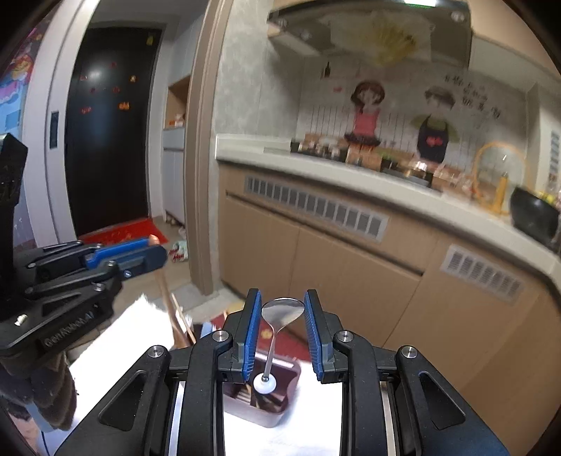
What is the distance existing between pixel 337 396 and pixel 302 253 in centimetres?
53.5

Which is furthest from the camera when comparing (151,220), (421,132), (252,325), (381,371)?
(151,220)

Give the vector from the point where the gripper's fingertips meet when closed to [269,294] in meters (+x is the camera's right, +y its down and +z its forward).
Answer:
(-0.058, 0.228, 0.864)

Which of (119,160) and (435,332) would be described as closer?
(435,332)

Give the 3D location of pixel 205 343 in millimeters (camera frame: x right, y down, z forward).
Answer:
(-29, 40, 72)

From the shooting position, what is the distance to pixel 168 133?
165.3cm

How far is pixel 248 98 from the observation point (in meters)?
0.934

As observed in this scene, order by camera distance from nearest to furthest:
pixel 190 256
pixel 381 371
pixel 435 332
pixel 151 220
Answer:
pixel 381 371
pixel 435 332
pixel 190 256
pixel 151 220

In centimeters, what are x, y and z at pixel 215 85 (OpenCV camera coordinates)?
(-30.0, -69.0, 76.6)

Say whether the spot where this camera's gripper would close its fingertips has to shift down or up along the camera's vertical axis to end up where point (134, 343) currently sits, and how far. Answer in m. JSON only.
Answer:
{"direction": "down", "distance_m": 0.192}

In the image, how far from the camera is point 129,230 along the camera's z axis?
5.952 ft

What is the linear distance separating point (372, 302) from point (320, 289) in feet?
0.665

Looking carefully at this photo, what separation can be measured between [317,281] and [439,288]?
43.5cm

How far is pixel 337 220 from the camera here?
66.0cm

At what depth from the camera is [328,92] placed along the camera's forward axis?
107.3 centimetres

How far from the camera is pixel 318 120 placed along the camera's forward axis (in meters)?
1.179

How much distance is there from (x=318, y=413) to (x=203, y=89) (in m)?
1.135

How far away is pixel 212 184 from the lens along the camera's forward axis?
39.28 inches

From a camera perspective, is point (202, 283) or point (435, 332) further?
point (202, 283)

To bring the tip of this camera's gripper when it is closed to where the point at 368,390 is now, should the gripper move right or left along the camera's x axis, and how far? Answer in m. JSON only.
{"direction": "right", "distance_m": 0.025}

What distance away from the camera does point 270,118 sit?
110.5 centimetres

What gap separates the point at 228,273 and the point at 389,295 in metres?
0.878

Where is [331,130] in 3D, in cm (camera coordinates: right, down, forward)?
(29.9, -64.2, 115.3)

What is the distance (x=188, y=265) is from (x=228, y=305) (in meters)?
0.505

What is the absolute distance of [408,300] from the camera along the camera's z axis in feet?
1.822

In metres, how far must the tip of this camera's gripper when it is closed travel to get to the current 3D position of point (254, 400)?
0.197

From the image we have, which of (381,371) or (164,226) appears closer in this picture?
(381,371)
